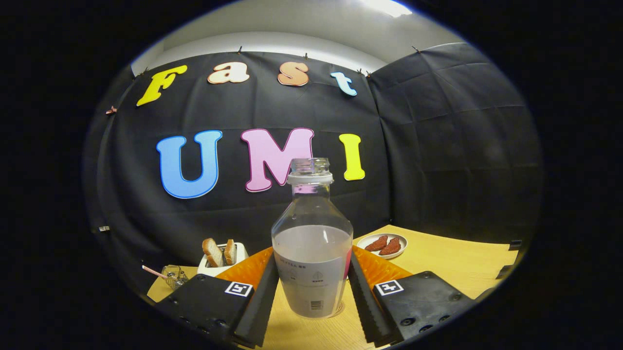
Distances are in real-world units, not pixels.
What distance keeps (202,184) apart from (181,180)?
10.2 centimetres

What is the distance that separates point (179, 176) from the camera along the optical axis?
47.2cm

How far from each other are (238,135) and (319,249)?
0.68 metres

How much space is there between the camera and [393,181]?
1106mm

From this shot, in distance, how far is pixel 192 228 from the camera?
18.73 inches

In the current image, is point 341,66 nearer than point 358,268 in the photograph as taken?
No

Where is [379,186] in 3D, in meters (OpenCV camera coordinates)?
(0.432, 0.041, 1.032)

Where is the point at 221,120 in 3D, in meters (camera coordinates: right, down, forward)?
(-0.426, -0.315, 0.578)

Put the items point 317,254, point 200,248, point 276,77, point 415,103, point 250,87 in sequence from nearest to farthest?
point 317,254
point 200,248
point 250,87
point 276,77
point 415,103

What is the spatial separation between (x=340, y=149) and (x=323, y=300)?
2.806 feet

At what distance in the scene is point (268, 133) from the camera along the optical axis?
678mm

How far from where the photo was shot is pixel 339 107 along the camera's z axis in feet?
3.06

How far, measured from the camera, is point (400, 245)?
0.52m

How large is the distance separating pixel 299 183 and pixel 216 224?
1.992ft

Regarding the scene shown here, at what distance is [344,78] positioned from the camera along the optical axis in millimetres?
1027

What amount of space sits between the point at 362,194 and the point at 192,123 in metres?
1.01

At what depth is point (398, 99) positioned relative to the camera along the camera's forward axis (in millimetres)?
997

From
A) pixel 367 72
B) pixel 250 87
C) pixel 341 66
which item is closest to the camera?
pixel 250 87

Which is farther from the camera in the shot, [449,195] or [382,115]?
[382,115]

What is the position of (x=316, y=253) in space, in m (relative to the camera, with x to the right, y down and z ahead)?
(0.000, 0.053, 0.092)

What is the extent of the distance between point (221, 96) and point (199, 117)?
0.17 metres

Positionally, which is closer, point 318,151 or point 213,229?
point 213,229

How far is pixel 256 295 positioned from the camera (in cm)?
6.1
